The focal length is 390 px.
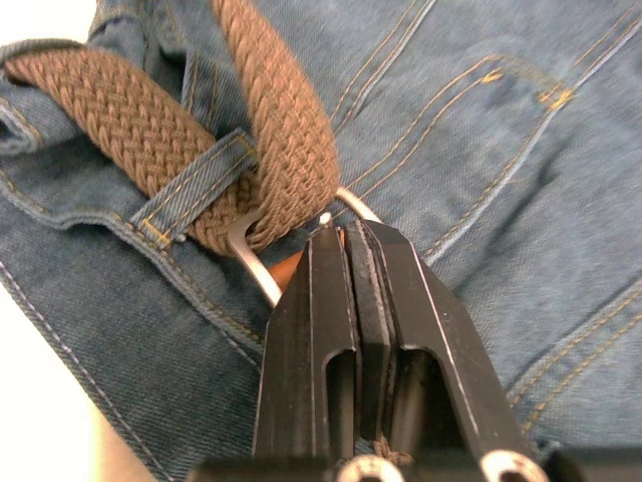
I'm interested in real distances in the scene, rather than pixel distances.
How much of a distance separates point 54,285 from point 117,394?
0.132ft

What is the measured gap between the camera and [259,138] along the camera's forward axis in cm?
9.2

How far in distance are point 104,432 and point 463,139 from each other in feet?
0.50

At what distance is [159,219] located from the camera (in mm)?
112

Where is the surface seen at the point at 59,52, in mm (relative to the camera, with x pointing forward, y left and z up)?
(116, 76, 53)

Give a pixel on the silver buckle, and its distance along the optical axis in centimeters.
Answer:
(252, 262), 10.1 centimeters

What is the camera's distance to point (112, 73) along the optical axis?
0.12 metres

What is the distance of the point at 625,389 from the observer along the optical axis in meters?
0.11

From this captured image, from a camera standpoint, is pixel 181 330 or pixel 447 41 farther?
pixel 447 41

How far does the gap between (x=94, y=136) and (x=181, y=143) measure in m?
0.02

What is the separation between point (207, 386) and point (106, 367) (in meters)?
0.03

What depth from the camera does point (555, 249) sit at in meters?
0.12

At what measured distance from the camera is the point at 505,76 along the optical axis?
6.62 inches

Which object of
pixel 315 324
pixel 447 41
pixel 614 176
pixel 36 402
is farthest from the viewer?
pixel 447 41

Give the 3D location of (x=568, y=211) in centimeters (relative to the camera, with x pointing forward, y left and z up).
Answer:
(13.5, -8.7, 0.8)

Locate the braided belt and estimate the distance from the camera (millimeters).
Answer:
(286,131), 92 millimeters

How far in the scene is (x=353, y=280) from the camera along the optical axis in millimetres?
69

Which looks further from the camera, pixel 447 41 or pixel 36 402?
pixel 447 41

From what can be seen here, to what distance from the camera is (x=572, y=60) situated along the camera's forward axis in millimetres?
181
